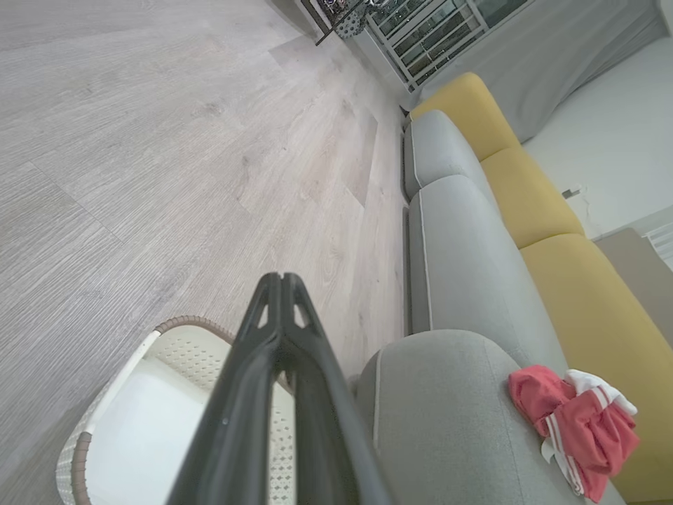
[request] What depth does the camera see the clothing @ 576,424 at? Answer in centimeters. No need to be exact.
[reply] roughly 56 centimeters
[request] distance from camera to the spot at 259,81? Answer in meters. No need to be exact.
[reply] roughly 1.24 meters
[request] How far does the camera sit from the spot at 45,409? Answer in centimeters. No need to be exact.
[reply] roughly 36 centimeters
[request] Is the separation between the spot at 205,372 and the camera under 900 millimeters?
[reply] yes
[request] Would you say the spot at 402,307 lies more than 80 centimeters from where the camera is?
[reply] yes
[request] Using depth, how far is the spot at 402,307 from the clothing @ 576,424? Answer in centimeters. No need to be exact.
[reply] roughly 78 centimeters
